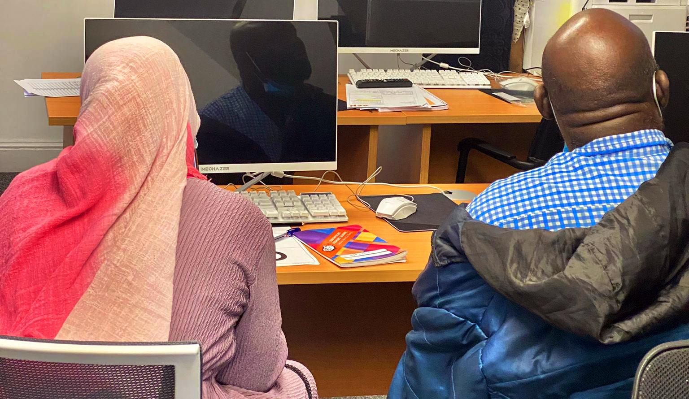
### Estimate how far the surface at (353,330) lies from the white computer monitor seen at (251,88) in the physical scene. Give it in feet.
It's about 2.0 feet.

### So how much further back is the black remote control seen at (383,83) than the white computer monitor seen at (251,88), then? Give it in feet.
2.5 feet behind.

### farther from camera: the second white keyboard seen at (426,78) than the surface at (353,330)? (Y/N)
Y

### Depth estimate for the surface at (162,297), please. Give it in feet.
I'd estimate 6.0 feet.

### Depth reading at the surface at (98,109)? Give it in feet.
It's roughly 6.1 feet from the lens.

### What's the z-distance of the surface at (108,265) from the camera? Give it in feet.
About 6.0 feet.

